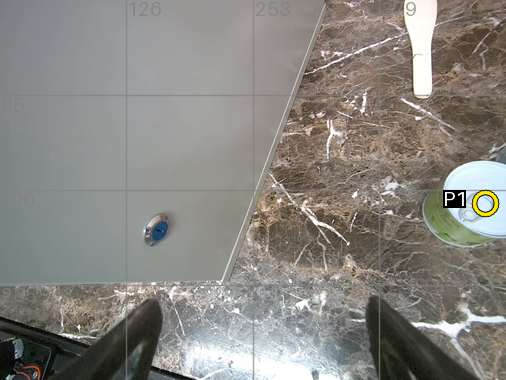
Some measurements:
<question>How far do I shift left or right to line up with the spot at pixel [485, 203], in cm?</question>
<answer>Measured sideways from the fingers, the position of the spot at pixel [485, 203] is 22.6 centimetres right.</answer>
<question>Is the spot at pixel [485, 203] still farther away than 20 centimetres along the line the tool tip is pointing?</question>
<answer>no</answer>
